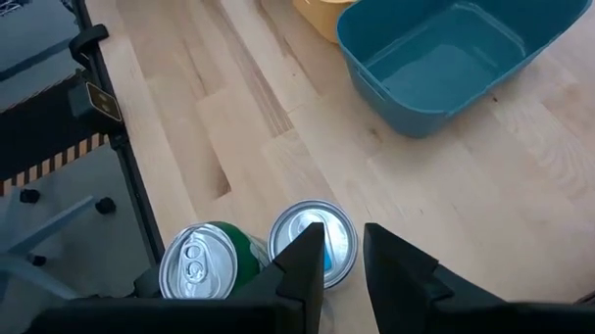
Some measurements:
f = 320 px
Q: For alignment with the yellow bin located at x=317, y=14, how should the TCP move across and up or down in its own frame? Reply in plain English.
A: Move the gripper 0.8cm left and 10.5cm up.
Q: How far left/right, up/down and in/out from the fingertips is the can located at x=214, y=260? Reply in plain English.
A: That's 7.3cm left, 6.1cm down and 7.1cm forward.
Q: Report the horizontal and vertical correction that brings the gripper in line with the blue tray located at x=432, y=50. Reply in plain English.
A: Just 12.5cm right and 6.7cm up.
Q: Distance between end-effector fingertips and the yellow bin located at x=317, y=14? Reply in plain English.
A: 32.4cm from the fingertips.
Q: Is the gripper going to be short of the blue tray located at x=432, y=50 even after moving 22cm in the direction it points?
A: yes
